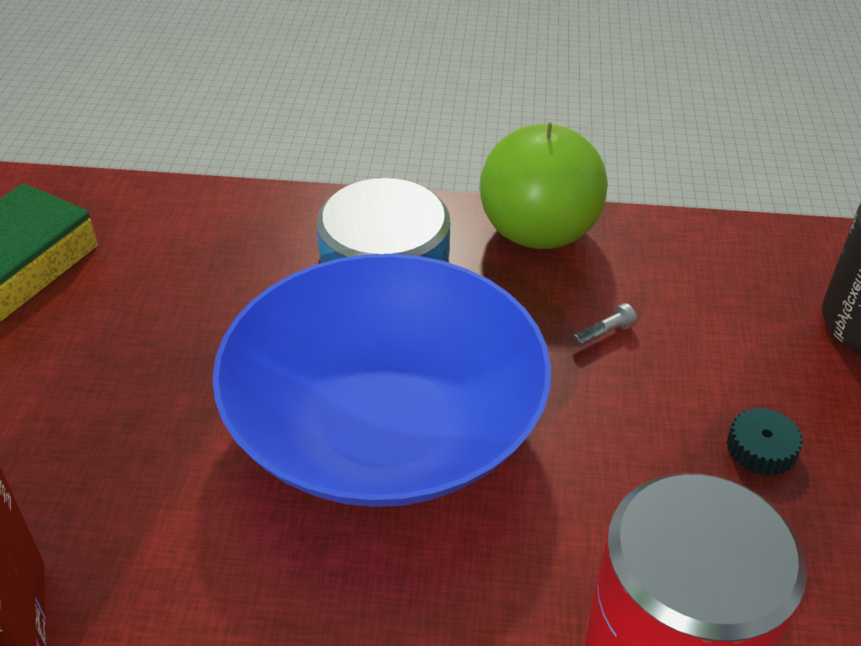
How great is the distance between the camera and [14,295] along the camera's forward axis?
0.625m

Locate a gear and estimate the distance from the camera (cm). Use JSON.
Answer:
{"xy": [764, 441], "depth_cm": 54.6}

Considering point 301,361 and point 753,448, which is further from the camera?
point 301,361

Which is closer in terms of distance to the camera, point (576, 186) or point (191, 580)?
point (191, 580)

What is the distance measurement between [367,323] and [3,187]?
0.305m

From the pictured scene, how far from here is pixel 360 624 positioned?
481 millimetres

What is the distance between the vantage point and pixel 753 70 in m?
2.551

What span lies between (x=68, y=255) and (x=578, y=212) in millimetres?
325

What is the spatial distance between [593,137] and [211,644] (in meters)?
2.002

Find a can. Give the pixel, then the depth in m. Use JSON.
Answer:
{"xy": [383, 221], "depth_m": 0.644}

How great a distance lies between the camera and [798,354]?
61.2cm

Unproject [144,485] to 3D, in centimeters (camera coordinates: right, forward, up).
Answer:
(-15.0, 53.8, -8.5)

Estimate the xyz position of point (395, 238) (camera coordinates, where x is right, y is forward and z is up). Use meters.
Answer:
(-0.021, 0.632, 0.052)

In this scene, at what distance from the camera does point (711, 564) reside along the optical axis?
37.9cm

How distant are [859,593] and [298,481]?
0.276 meters

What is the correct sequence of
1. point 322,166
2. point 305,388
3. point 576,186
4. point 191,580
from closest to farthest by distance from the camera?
point 191,580, point 305,388, point 576,186, point 322,166

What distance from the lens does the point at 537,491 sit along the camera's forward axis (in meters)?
0.538

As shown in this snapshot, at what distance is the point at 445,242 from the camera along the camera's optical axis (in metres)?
0.645

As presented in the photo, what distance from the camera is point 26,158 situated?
2254mm
